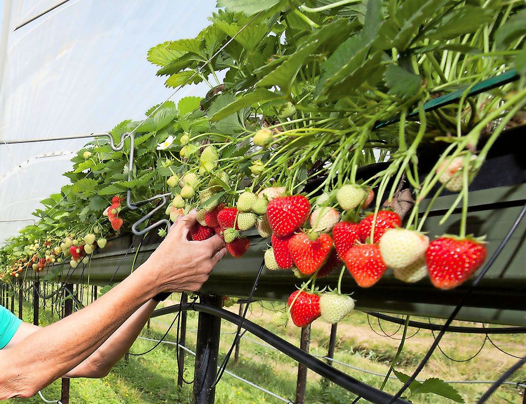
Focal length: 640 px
| the thin black wire near (239, 328) depth value | 87.7 cm |
| closer to viewer the green leaf near (301, 55) vs the metal hook | the green leaf |
| the unripe white strawberry near (402, 247) distance to camera | 45.6 cm |
| the red strawberry near (453, 260) depth from viewpoint | 45.3 cm |
| which farther the surface at (199, 234) vs the surface at (513, 179) | the surface at (199, 234) |
| far object the surface at (156, 268) vs the surface at (249, 202) | the surface at (156, 268) |
